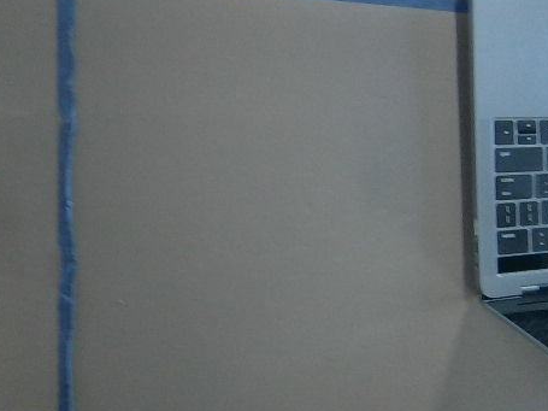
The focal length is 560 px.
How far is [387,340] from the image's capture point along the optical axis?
36.2 centimetres

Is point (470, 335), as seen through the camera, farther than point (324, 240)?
Yes

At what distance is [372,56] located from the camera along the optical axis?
363 mm

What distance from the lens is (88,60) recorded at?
1.003ft

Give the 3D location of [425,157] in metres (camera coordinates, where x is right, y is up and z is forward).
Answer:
(0.100, 0.032, 0.374)

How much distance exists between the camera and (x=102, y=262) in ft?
1.001

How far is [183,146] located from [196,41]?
2.42 inches

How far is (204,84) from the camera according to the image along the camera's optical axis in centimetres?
32.7

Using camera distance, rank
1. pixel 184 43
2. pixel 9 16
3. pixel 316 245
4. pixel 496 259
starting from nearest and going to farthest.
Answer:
pixel 9 16 < pixel 184 43 < pixel 316 245 < pixel 496 259

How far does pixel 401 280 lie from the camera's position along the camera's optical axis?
366 millimetres

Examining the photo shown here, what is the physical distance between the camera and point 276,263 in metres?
0.338

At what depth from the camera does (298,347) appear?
0.341m

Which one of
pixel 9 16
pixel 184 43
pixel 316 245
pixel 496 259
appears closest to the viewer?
pixel 9 16

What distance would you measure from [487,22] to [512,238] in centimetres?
14.5

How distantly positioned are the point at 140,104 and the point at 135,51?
0.097 feet

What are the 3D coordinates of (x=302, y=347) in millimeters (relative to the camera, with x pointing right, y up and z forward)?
(18, -87, 342)

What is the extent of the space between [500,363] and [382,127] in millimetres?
184

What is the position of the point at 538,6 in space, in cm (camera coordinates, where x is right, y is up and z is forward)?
(18.2, 13.7, 39.7)

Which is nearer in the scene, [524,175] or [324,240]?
[324,240]

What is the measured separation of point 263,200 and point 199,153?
0.047m

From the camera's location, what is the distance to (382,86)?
0.365 meters

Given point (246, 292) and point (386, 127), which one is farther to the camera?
point (386, 127)
